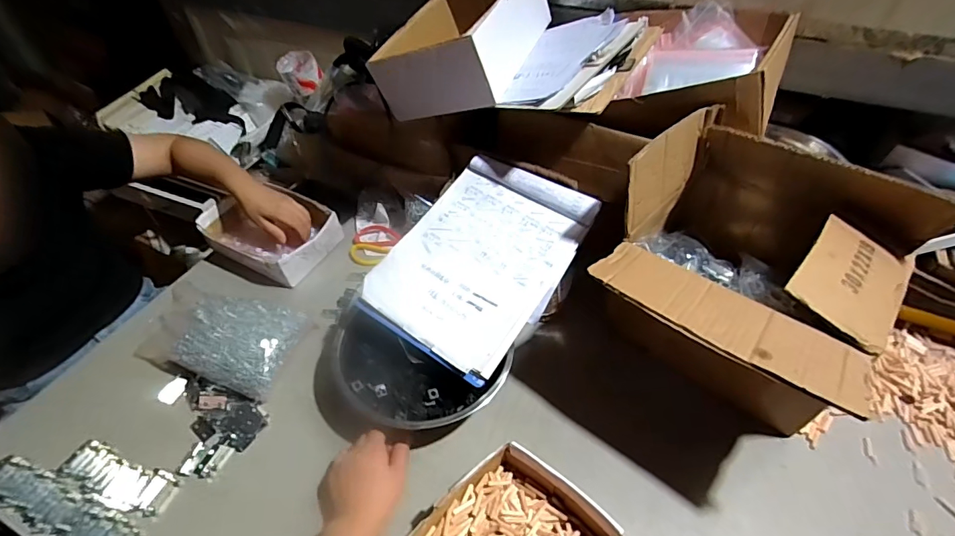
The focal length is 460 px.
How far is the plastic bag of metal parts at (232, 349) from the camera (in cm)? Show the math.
Edge pixels: (157, 315), (284, 361)
Real size ≈ 20.9 cm
Size in the image = √((284 - 157)² + (361 - 315)²) = 135 px
Distance = focal length × real size / size in the image = 460 × 20.9 / 135 = 71.2 cm
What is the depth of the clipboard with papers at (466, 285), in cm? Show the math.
Edge pixels: (539, 176), (414, 346)
Real size ≈ 29.8 cm
Size in the image = √((539 - 414)² + (346 - 176)²) = 211 px
Distance = focal length × real size / size in the image = 460 × 29.8 / 211 = 65.0 cm
